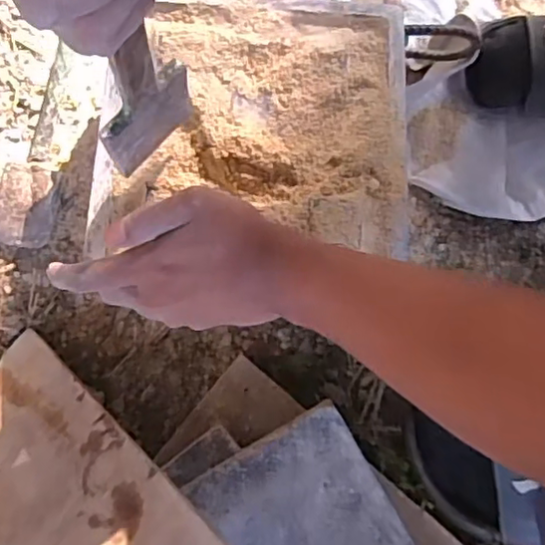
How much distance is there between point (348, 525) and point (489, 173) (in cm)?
33.4

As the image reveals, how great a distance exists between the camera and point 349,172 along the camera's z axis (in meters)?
0.448

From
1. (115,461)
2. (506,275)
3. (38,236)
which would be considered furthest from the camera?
(506,275)

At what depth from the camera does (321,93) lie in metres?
0.451

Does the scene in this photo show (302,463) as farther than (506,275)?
No

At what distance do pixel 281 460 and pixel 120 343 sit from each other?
0.173 m

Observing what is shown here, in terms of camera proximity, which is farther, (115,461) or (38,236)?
(38,236)

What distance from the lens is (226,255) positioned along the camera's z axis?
0.378 m

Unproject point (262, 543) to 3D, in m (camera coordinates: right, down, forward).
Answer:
(-0.010, 0.186, 0.471)

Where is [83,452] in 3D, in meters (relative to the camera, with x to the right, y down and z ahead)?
(-0.142, 0.130, 0.471)

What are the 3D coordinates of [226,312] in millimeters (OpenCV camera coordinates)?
(-31, 23, 406)

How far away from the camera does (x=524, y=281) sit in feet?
1.953

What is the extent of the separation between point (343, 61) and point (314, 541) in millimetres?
351

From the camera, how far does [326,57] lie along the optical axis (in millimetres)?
453

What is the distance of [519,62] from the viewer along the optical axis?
21.90 inches

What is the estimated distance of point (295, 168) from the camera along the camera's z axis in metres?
0.447

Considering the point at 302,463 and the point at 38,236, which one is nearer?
the point at 302,463

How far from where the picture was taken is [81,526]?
451mm

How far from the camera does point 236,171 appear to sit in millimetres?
440

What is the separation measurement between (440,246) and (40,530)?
0.406m

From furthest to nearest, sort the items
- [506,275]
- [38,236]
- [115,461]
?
[506,275]
[38,236]
[115,461]

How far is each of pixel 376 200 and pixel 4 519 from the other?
35.8 centimetres

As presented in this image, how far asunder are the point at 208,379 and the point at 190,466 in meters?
0.080
